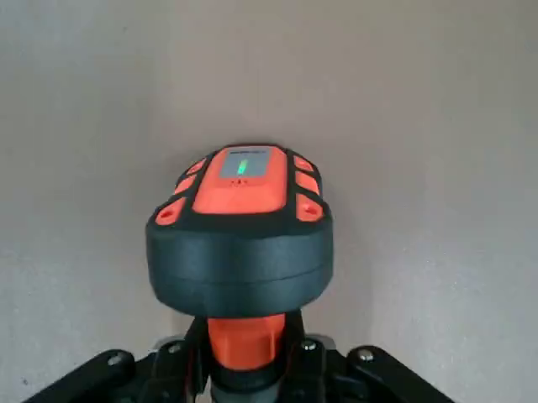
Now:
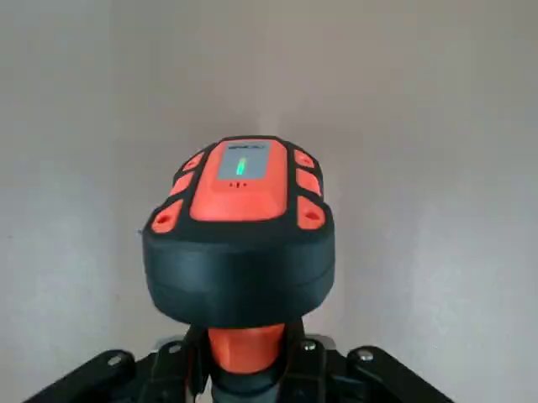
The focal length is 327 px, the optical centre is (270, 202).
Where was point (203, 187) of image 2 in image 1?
moved
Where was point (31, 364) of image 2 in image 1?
out of view
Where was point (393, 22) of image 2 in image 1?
[312, 121]
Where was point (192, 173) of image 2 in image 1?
moved
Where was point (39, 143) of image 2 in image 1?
out of view
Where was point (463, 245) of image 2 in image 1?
hidden
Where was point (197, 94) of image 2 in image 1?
[83, 217]
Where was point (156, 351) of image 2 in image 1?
on the gripper
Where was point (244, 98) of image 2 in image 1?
[139, 219]
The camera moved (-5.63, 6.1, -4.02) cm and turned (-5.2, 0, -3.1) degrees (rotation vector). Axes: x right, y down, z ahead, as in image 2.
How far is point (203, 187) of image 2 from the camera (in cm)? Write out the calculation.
Match in image 1: it moved, so can't triangulate
Depth by eye ≈ 12.2 cm
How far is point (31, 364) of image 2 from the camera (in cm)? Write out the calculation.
Match in image 1: out of view, so can't triangulate
Depth by eye ≈ 25.4 cm
